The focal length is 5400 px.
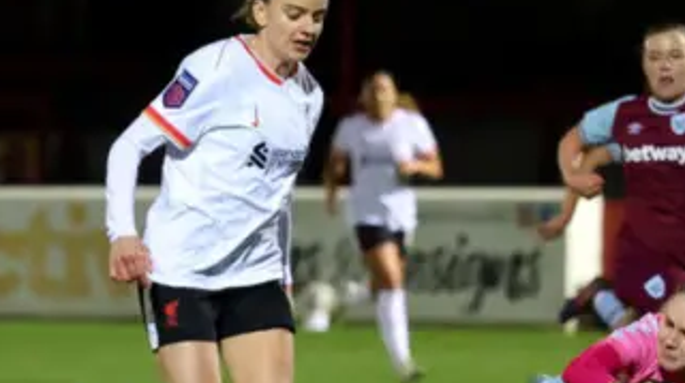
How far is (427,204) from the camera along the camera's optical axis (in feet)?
155

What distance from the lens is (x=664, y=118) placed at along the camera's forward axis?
2269 centimetres

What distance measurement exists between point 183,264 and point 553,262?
3012 centimetres

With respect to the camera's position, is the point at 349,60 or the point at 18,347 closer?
the point at 18,347

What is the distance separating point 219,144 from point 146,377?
1875cm

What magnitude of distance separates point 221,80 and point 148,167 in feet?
161

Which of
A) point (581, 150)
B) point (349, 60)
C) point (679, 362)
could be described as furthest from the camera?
point (349, 60)

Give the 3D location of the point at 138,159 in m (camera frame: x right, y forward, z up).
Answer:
(-0.62, 16.30, 0.10)

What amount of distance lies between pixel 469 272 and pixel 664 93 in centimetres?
2473

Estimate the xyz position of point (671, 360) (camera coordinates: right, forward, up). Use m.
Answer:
(0.97, 16.00, -0.50)

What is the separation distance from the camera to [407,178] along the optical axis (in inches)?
1507

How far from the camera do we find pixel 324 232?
4776 cm

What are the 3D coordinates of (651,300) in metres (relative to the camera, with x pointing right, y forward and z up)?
(1.31, 22.82, -0.46)

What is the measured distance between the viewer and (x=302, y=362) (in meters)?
38.6

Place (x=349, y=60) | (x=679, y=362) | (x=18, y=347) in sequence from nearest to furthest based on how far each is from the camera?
(x=679, y=362), (x=18, y=347), (x=349, y=60)

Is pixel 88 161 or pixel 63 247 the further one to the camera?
pixel 88 161

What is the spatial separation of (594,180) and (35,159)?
4771 centimetres

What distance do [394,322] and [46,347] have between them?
7160 millimetres

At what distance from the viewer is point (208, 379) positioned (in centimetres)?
1663

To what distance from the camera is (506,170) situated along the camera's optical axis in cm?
6804

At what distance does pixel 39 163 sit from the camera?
69.3 meters

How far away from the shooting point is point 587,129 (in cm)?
2316

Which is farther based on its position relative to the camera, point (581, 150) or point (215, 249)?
point (581, 150)
